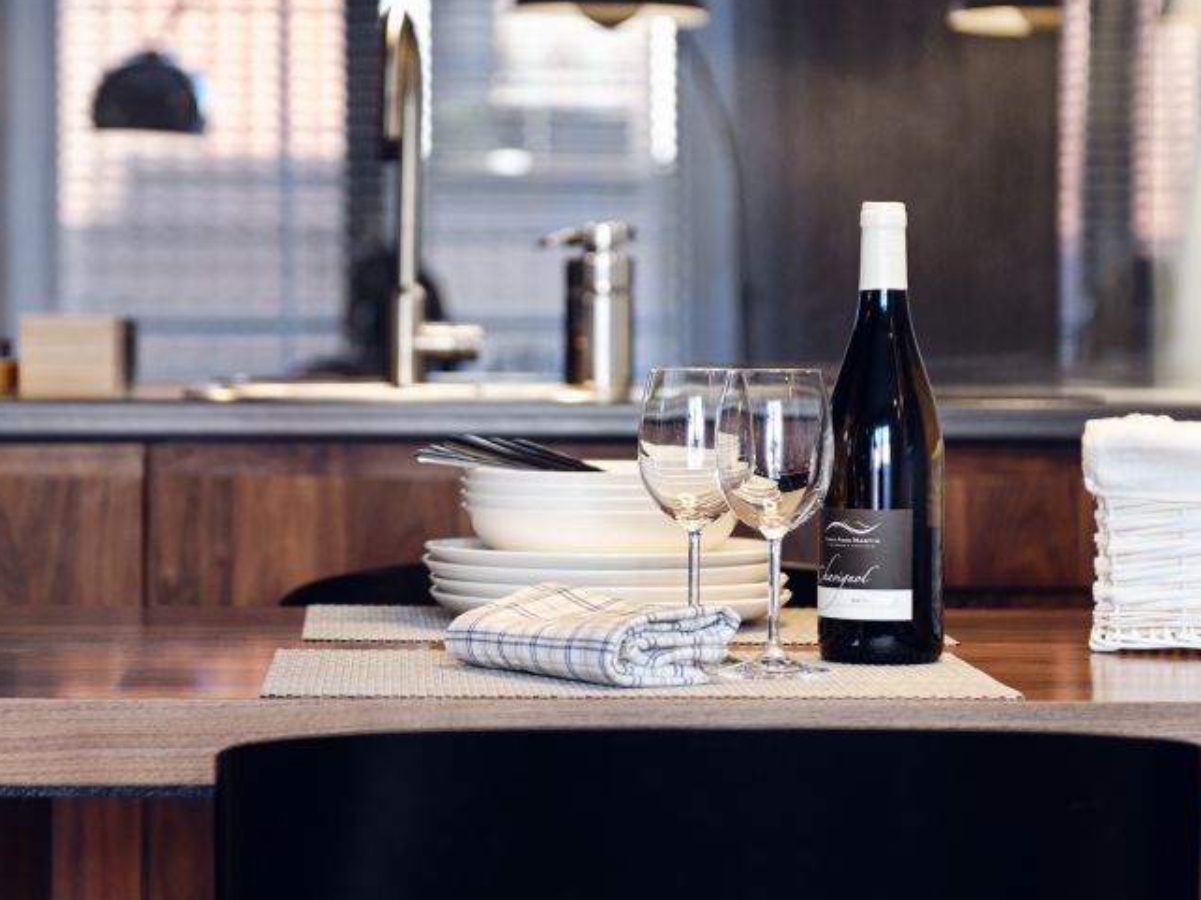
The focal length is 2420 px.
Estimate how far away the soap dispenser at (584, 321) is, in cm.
345.1
